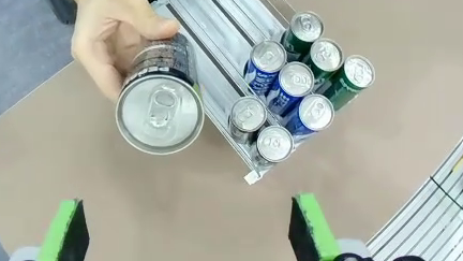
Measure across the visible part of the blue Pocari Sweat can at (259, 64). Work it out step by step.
Real size: about 4.5 cm
Opposite edges: (249, 59), (277, 73)
Apparent size = sqrt((277 - 249)^2 + (73 - 59)^2) = 31 px
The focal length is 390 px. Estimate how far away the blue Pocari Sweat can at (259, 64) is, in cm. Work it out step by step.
Distance from the camera = focal length * real size / apparent size = 390 * 4.5 / 31 = 56.6 cm
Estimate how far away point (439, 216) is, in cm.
71.5
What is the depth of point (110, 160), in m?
0.657
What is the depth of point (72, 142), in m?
0.669
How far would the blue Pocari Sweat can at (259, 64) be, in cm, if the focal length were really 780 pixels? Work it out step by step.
Distance from the camera = focal length * real size / apparent size = 780 * 4.5 / 31 = 113.2 cm
